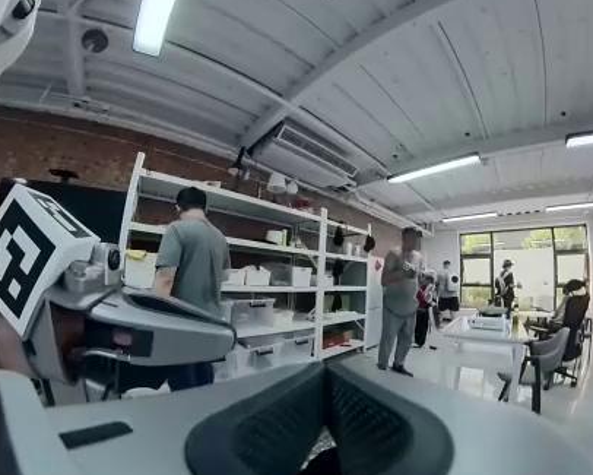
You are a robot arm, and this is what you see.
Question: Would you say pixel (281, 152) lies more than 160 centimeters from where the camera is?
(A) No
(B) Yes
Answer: (B)

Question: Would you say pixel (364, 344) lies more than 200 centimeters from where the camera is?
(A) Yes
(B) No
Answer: (A)

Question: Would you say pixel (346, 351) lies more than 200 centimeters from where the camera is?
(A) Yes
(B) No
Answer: (A)

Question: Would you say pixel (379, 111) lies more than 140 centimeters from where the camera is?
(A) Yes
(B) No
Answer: (A)

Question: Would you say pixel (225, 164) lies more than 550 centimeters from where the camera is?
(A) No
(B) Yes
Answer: (A)

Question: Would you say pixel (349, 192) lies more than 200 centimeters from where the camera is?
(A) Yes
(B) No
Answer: (A)

